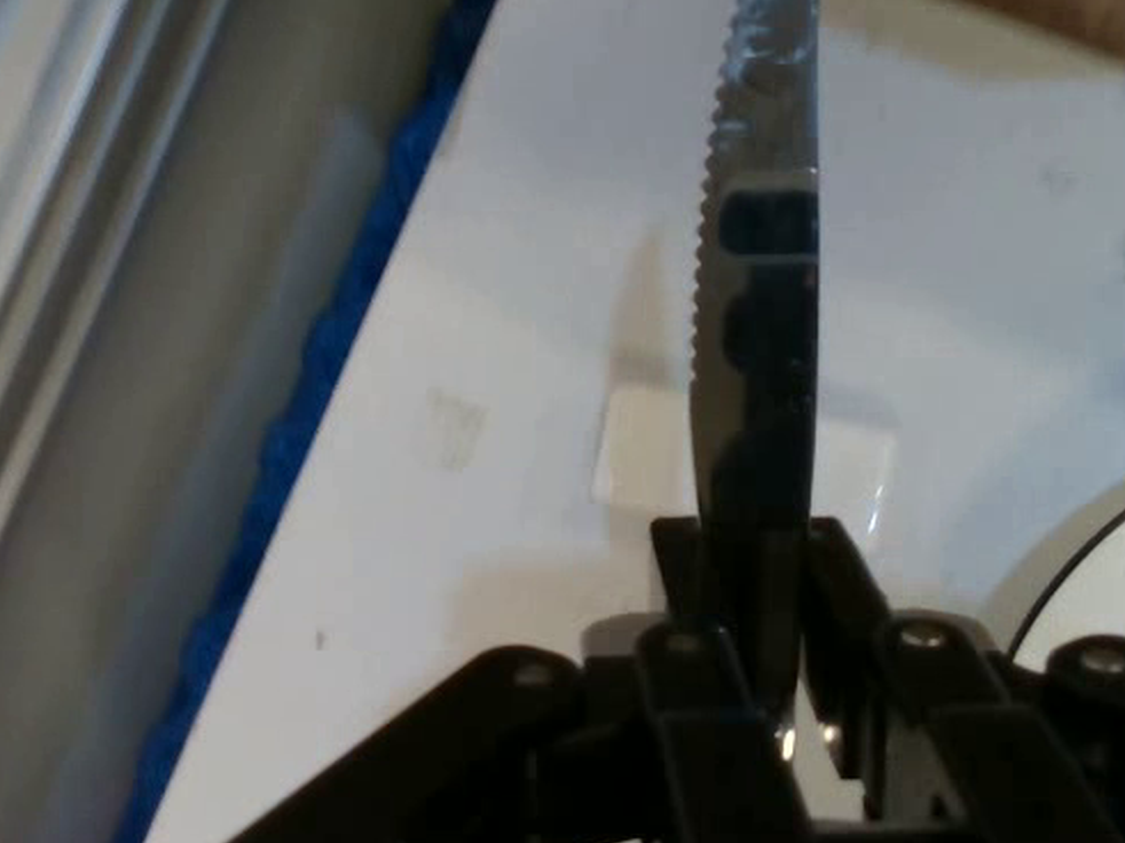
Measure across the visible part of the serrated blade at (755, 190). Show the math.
Actual size: about 1.2 cm
Opposite edges: (705, 189), (815, 193)
Apparent size = sqrt((815 - 705)^2 + (193 - 189)^2) = 110 px
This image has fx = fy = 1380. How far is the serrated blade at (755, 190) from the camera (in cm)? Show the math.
Distance = focal length * actual size / apparent size = 1380 * 1.2 / 110 = 15.1 cm
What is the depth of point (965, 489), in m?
0.343
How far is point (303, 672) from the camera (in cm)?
39.7
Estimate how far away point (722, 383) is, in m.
0.163
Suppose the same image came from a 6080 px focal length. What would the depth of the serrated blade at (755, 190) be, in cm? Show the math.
Distance = focal length * actual size / apparent size = 6080 * 1.2 / 110 = 66.3 cm
